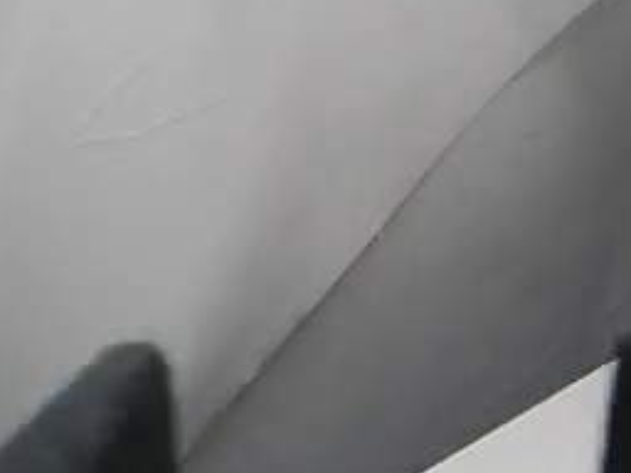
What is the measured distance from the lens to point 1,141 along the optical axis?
794mm

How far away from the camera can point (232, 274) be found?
85.9 cm

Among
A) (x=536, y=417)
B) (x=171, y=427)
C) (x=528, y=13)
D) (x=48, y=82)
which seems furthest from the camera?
(x=528, y=13)

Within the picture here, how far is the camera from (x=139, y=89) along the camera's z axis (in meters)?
0.81

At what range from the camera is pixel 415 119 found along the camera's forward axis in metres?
0.87

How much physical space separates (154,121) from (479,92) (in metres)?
0.24

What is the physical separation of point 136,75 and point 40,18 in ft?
0.23

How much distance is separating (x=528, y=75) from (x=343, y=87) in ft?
0.48

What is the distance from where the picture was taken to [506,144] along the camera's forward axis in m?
0.90

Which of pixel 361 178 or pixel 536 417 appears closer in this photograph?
pixel 536 417

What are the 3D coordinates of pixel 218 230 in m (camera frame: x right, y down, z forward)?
(-0.067, -0.005, 0.847)

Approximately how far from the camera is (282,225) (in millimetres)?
861

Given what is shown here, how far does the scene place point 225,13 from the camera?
809 mm

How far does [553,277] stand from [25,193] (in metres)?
0.41

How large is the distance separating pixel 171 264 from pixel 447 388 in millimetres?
243

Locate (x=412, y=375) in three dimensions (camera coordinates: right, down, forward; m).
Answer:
(0.074, 0.106, 0.930)

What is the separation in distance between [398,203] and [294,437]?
190 mm

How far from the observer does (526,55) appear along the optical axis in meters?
0.88

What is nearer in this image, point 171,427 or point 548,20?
point 171,427

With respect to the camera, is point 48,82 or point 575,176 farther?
point 575,176

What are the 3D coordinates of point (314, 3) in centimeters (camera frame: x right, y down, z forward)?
(-0.1, -15.9, 82.1)

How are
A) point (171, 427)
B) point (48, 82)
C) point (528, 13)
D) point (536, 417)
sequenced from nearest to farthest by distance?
point (171, 427) → point (536, 417) → point (48, 82) → point (528, 13)

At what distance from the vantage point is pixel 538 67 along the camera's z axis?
88.7cm
